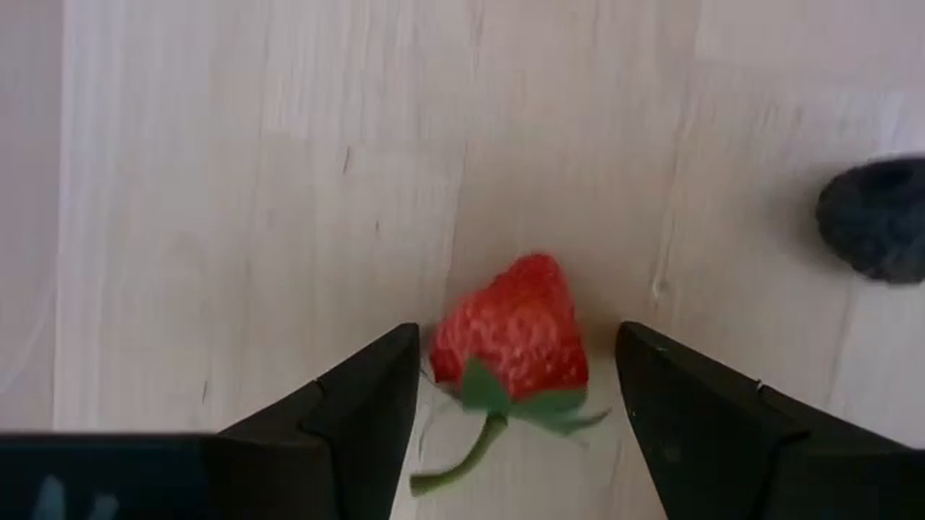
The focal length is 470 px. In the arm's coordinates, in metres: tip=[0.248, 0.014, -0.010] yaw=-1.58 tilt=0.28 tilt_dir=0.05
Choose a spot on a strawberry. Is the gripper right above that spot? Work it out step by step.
Strawberry: pixel (513, 332)
Where the gripper would land: (510, 346)
Gap right in the image ≈ 0.000 m
Gap up in the image ≈ 0.008 m
Image right, in the arm's axes = (cos(yaw), sin(yaw)) = (cos(-1.58), sin(-1.58)) = (-0.009, -1.000)
Image up, in the arm's axes = (-sin(yaw), cos(yaw)) = (1.000, -0.009)
Move = gap right · image right + gap up · image up = 0.000 · (-0.009, -1.000) + 0.008 · (1.000, -0.009) = (0.008, 0.000) m
New position = tip + move = (0.248, 0.014) + (0.008, 0.000) = (0.256, 0.014) m
Distance to move = √(0.008² + 0.000²) = 0.008 m
Lined up (within 0.02 m)? 0.008 < 0.02, so yes
